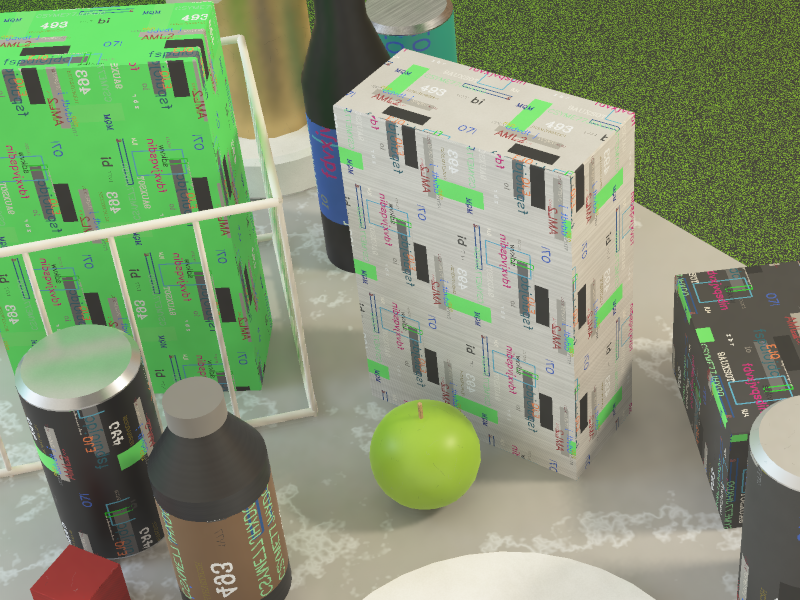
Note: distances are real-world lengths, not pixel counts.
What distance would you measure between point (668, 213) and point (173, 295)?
150.3cm

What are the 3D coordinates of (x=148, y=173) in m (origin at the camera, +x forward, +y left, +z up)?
(0.850, 0.139, 0.070)

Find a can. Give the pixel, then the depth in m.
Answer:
[94, 436], 0.791 m

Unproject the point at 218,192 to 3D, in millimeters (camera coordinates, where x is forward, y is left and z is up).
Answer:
(856, 101, 60)

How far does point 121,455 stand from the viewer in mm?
806

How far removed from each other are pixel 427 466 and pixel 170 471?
147 mm

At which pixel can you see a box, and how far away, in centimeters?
(124, 158), 84.4 centimeters

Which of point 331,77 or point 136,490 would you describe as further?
point 331,77

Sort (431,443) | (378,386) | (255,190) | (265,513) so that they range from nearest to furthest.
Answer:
(265,513) < (431,443) < (378,386) < (255,190)

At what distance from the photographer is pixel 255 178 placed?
1.094 m

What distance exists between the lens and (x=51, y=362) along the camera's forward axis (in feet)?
2.627

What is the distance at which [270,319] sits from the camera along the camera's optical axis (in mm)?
991

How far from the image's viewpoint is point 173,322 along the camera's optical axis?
3.014 ft

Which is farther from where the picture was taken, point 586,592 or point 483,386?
point 483,386

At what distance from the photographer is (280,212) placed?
0.832m

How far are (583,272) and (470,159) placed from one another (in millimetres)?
83

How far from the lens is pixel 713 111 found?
2.504m

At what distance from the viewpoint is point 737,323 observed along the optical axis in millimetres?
852

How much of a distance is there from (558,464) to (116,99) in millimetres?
317
